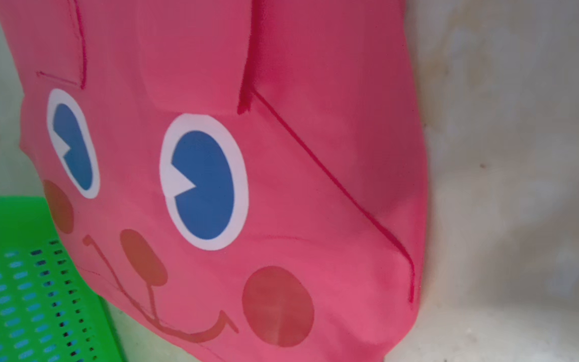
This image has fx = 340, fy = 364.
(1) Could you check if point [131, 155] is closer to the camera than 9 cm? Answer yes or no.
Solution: no
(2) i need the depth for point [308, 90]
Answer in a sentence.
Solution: I'd estimate 11.8 cm.
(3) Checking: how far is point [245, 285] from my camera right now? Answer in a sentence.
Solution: It's 16.2 cm away.
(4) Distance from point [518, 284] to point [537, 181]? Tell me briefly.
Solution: ~3.1 cm
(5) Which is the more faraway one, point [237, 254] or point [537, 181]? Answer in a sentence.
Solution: The farther one is point [237, 254].
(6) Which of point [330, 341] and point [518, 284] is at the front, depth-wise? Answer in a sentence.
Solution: That's point [518, 284].
